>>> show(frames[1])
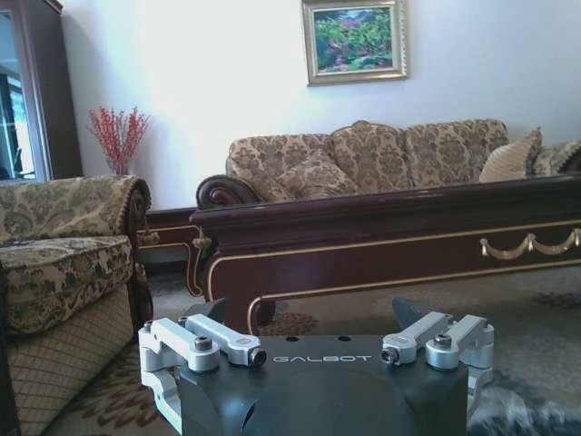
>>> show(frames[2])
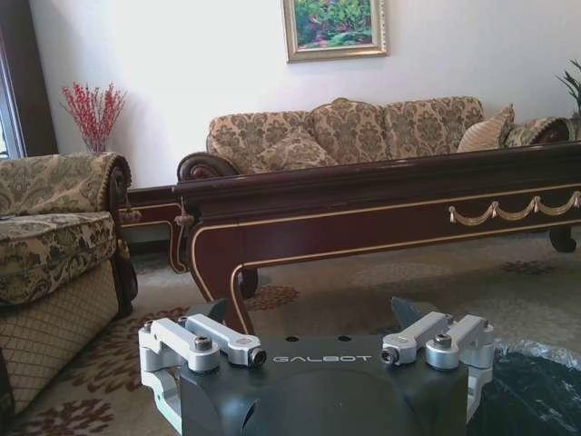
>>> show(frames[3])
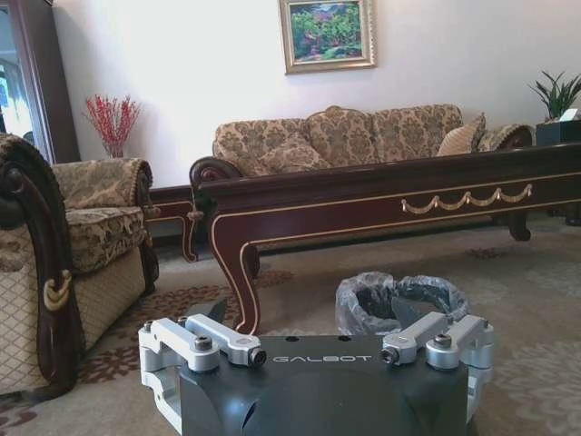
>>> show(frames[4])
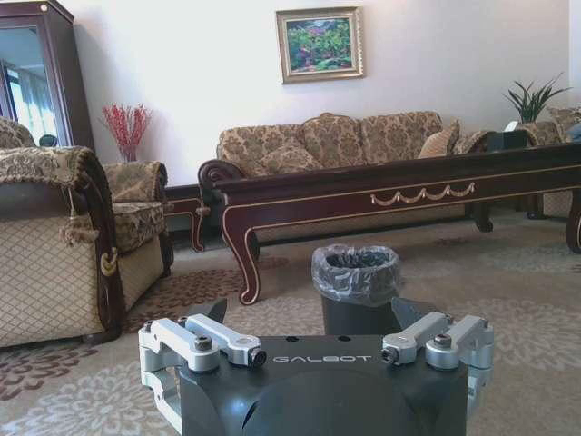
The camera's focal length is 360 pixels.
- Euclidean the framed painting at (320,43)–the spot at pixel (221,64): 0.96 metres
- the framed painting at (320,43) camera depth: 3.39 metres
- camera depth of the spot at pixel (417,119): 3.28 metres
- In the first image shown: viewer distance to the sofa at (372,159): 2.56 metres
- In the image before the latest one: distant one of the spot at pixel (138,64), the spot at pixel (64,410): the spot at pixel (138,64)
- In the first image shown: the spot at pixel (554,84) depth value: 2.91 metres
